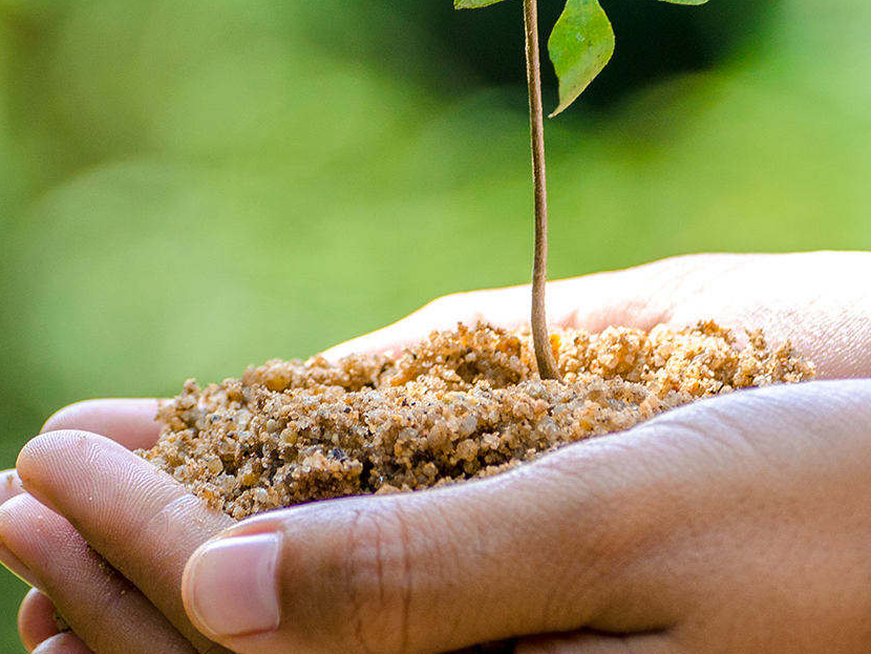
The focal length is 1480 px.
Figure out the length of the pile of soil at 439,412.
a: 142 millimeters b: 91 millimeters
b
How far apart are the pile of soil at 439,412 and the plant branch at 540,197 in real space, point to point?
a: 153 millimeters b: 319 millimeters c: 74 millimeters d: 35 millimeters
d
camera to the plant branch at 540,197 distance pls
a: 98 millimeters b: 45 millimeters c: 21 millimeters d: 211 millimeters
d
